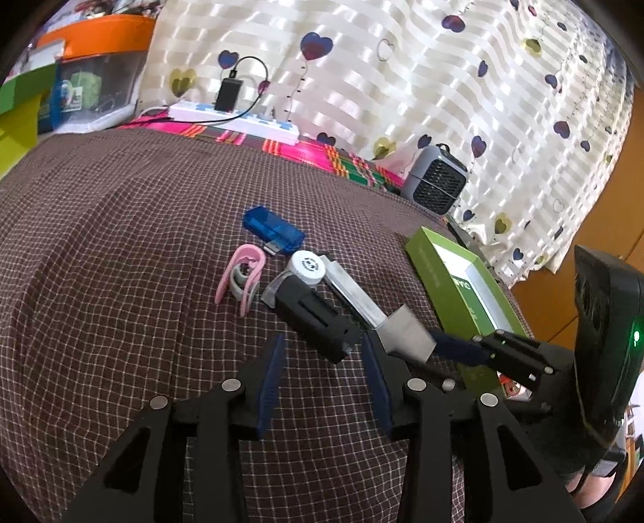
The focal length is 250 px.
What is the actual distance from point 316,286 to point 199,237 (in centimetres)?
9.8

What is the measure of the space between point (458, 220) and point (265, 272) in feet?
2.321

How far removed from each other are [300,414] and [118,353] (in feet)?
0.344

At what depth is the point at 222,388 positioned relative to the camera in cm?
7.3

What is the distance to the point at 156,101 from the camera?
342 millimetres

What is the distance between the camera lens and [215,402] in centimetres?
6.6

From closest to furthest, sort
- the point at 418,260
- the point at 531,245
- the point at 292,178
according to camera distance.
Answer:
1. the point at 418,260
2. the point at 292,178
3. the point at 531,245

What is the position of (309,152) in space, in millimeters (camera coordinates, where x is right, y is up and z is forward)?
(-22, 224, 421)

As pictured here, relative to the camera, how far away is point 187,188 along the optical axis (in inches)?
8.10

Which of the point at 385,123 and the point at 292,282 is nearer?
the point at 292,282

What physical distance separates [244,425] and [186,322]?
85mm

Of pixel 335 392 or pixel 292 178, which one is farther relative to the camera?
pixel 292 178

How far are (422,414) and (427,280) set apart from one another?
0.696ft

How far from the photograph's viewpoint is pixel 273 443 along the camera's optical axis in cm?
10.2

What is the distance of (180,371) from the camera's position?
0.107 m

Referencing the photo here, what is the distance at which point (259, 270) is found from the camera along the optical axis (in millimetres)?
154

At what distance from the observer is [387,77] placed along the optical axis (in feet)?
1.278

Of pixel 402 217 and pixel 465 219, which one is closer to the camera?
pixel 402 217

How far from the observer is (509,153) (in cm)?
49.1

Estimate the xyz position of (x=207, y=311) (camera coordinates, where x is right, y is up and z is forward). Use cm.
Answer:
(-6.9, -2.3, 13.7)

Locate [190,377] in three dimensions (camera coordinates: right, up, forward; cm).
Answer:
(-6.7, -5.4, 10.8)

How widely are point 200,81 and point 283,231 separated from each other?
46.9cm

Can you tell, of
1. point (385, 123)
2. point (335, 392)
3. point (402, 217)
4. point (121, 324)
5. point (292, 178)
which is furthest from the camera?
point (385, 123)
